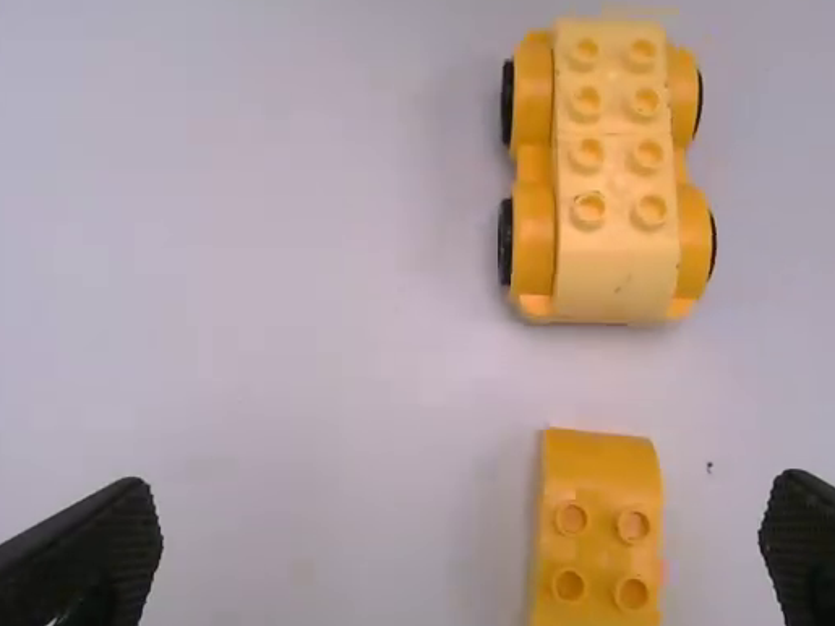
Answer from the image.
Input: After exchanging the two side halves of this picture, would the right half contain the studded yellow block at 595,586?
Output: no
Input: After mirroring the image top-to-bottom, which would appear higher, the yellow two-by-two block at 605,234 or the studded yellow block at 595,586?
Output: the studded yellow block
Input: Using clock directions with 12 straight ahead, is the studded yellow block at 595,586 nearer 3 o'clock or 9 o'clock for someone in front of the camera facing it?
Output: 9 o'clock
